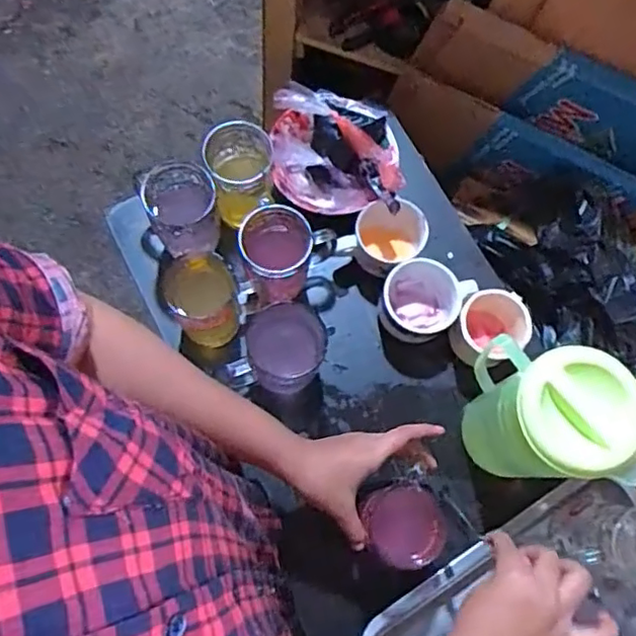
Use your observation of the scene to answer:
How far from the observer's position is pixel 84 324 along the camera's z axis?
1.407ft

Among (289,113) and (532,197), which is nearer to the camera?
(289,113)

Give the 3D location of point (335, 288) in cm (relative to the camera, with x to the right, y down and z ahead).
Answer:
(2.2, -3.7, 75.4)

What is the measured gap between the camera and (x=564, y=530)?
67.1cm

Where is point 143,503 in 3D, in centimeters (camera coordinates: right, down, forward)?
(-8.2, 8.7, 28.7)

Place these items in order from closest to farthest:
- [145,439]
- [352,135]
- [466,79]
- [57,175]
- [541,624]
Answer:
[145,439], [541,624], [352,135], [466,79], [57,175]

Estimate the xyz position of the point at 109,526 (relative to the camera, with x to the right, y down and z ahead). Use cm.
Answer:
(-9.1, 9.1, 26.6)

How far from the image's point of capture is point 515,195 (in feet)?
2.982

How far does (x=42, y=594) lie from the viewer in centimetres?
22.9

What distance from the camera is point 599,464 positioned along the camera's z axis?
19.65 inches

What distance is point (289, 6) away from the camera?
2.813 feet

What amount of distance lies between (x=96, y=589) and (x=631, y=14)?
0.751m

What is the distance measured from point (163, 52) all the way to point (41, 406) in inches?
68.15

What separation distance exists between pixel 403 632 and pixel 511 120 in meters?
0.653

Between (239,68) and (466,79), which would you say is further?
(239,68)

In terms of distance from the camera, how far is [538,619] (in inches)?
17.45

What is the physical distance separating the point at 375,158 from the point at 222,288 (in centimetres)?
25.2

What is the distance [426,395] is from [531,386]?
211 millimetres

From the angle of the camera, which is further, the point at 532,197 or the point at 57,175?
the point at 57,175

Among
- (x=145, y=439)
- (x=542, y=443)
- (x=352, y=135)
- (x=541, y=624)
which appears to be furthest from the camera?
(x=352, y=135)

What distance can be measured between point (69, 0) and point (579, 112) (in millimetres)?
1594

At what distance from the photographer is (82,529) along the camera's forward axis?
25.4 cm

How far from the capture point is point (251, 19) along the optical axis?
69.70 inches
